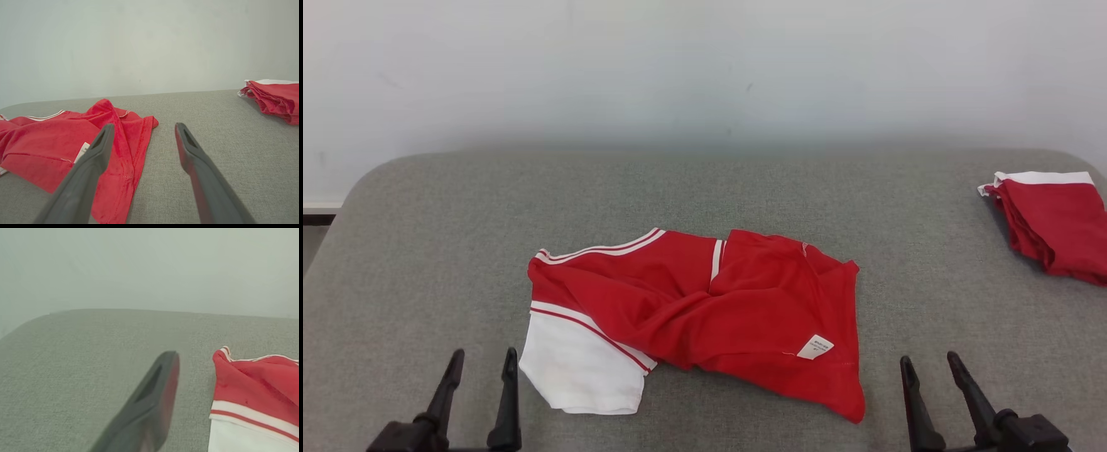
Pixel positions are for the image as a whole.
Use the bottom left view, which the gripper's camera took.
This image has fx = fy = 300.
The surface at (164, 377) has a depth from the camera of 9.7 centimeters.
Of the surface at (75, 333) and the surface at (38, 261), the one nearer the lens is the surface at (75, 333).
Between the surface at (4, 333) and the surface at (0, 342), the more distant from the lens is the surface at (4, 333).
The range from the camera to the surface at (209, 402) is 28.3 centimeters.
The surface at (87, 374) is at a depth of 35.1 centimeters.
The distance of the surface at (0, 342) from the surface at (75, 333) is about 10.3 centimeters.
